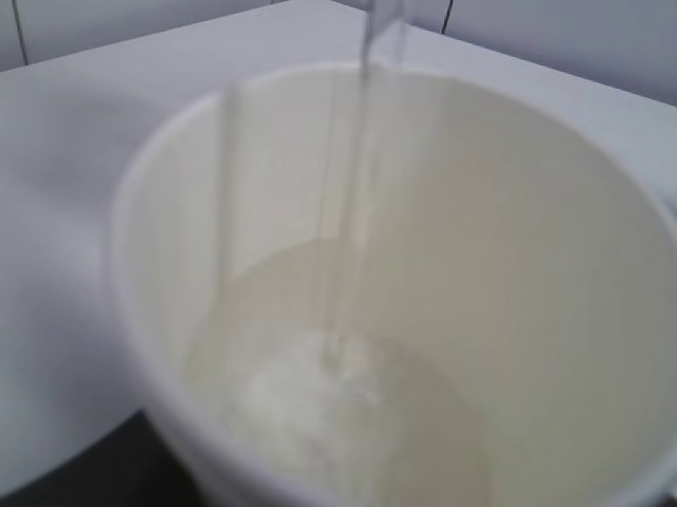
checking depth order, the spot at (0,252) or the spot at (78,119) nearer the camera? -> spot at (0,252)
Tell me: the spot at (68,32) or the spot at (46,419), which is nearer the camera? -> spot at (46,419)
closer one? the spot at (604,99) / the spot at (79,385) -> spot at (79,385)
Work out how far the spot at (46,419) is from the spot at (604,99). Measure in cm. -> 51.3
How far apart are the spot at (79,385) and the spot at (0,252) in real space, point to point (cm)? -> 8.0
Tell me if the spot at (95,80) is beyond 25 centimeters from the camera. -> Yes.
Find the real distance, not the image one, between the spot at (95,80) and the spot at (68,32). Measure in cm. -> 5.9
